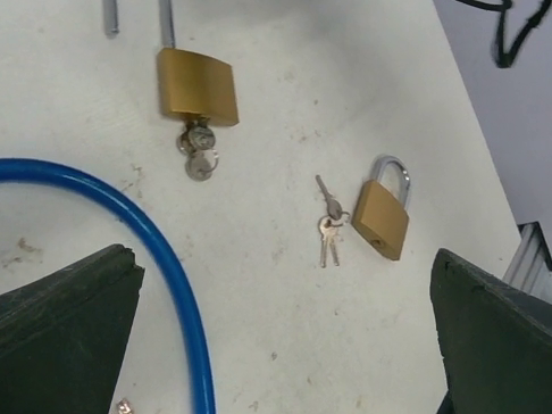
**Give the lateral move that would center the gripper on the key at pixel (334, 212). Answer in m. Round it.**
I'd say 0.04 m to the right.

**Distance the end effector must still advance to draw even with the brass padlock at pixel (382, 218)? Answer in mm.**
Roughly 198 mm.

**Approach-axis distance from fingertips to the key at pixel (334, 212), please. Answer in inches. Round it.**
Close to 7 in.

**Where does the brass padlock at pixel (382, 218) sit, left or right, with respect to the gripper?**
Easy: right.

